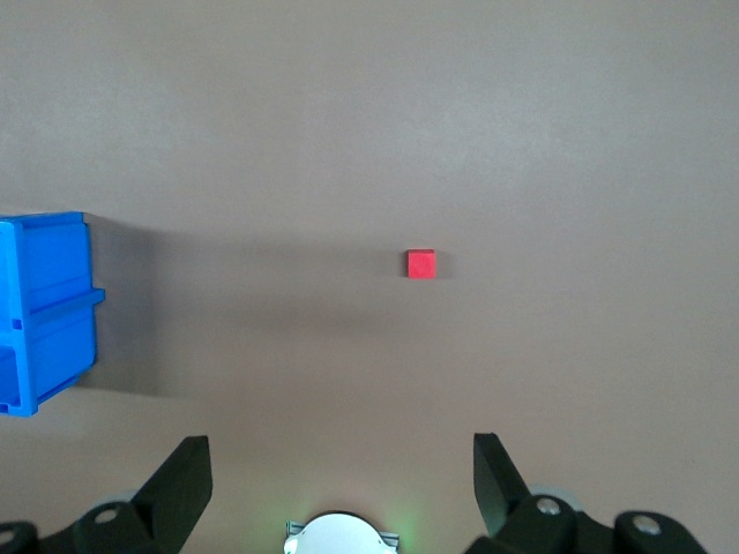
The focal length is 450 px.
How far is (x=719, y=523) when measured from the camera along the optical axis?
0.682m

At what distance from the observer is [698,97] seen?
55.8 centimetres

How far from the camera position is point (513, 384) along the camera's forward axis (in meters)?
0.661

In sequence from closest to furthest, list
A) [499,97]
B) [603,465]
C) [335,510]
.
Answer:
[499,97] → [603,465] → [335,510]

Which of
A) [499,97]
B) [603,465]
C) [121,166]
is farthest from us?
[603,465]

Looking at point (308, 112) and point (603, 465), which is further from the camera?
point (603, 465)

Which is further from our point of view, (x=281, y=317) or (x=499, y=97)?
(x=281, y=317)

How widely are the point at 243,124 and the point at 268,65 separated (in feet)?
0.276

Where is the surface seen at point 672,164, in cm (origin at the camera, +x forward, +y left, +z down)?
(57.7, -39.2, -14.9)

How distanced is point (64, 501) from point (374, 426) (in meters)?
0.567

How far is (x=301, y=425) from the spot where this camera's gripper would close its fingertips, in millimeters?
575

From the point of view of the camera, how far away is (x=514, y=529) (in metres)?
0.097

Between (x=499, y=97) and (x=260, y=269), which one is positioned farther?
(x=260, y=269)

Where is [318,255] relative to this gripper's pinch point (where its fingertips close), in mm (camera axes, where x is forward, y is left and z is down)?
(479, 67, -93)

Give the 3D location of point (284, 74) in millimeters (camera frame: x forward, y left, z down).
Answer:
(592, 116, -272)

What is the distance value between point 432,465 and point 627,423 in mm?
299

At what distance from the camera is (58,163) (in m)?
0.642

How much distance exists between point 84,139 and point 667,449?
96.8 centimetres

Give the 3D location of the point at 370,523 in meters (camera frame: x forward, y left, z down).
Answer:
(0.733, 0.003, 0.404)

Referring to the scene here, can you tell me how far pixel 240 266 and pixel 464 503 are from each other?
1.683 ft

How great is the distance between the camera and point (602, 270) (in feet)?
2.015

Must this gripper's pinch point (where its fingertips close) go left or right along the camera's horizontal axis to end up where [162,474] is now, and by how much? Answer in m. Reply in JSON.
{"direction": "left", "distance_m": 0.047}

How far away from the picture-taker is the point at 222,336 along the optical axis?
2.235ft

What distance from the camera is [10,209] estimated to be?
26.08 inches

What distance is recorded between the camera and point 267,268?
0.653 metres

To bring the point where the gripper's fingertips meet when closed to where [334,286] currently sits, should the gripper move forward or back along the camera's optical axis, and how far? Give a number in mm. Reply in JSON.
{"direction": "forward", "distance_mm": 487}

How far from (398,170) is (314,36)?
0.670ft
